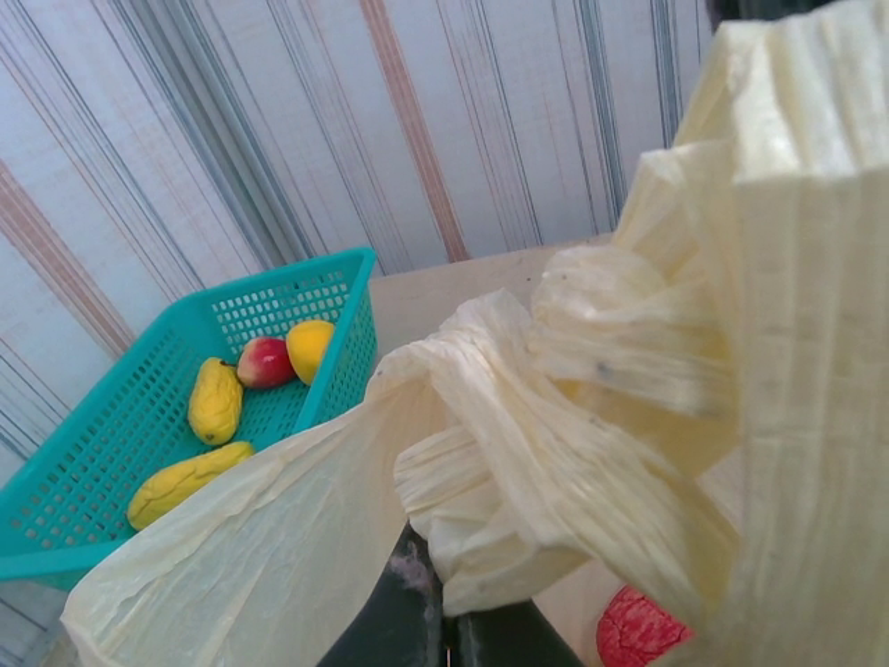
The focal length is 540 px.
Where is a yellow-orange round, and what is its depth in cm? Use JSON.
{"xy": [309, 348], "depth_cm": 53.5}
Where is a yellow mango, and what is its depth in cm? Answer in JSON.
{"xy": [215, 400], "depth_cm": 53.8}
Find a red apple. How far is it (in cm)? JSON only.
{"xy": [266, 363], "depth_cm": 57.3}
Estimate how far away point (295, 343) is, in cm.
54.4
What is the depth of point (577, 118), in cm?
63.9
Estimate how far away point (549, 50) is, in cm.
60.3
